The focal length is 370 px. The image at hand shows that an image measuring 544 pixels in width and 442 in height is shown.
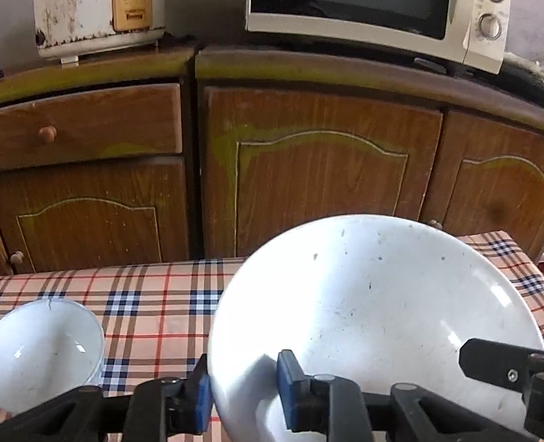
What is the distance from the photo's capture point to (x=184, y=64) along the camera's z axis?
1.589 ft

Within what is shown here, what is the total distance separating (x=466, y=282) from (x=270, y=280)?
0.343ft

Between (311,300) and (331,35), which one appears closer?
(311,300)

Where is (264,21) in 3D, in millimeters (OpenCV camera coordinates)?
(-7, -316, 525)

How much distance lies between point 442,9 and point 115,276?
2.191 ft

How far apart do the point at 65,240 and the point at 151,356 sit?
373 millimetres

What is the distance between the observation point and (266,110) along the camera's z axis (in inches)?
20.76

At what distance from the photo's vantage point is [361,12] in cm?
52.5

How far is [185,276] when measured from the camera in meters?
0.463

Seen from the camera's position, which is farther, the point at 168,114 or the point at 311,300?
the point at 168,114

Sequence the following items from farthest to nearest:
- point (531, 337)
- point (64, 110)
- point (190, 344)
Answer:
point (64, 110), point (190, 344), point (531, 337)

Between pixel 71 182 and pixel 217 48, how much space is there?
13.04 inches

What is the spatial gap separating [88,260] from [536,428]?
695 millimetres

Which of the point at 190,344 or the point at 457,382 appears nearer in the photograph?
the point at 457,382

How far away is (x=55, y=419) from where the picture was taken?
0.233 ft

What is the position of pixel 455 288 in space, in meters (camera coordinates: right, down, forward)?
(0.098, 0.033, 0.179)

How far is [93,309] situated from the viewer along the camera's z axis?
0.398 meters

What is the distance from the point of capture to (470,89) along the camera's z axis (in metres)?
0.527

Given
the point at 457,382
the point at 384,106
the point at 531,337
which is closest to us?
the point at 531,337

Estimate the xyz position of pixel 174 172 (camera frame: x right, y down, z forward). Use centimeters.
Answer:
(-15.2, -7.9, 57.2)

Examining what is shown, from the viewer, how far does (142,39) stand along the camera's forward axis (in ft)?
2.060

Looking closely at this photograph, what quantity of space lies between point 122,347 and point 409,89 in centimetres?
52.4

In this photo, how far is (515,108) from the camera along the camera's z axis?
20.96 inches
